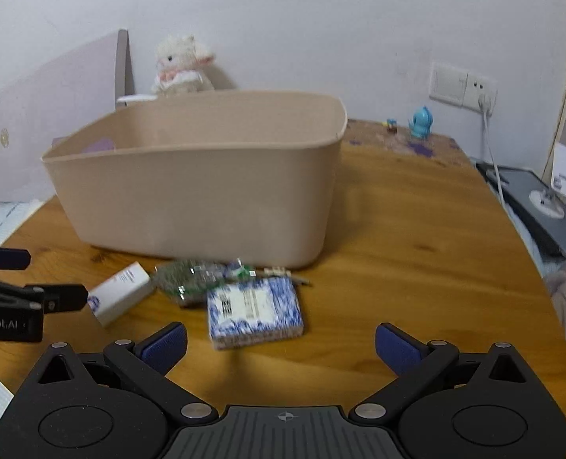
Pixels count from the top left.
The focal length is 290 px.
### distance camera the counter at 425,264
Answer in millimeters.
261 millimeters

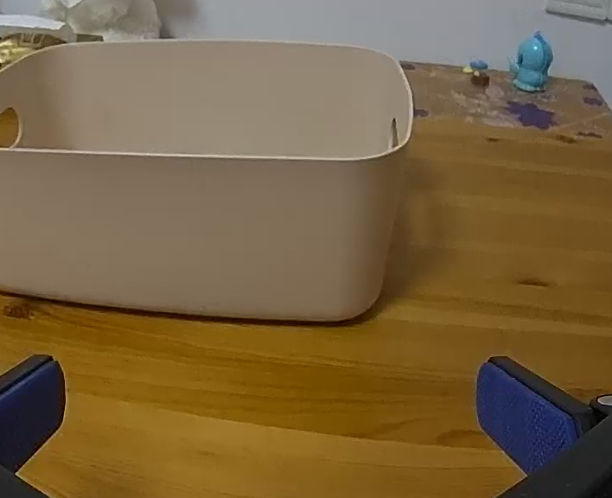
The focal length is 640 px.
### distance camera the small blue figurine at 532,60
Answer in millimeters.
719 millimeters

